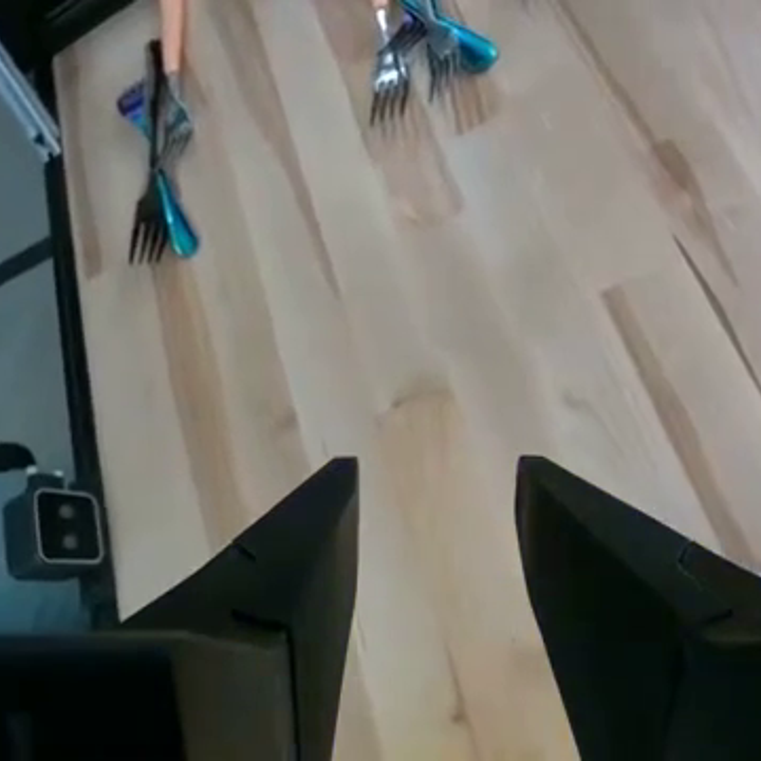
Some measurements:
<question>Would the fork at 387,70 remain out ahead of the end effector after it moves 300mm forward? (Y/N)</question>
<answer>Y</answer>
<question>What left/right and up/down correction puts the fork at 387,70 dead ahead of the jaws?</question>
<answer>11mm to the left and 83mm up</answer>
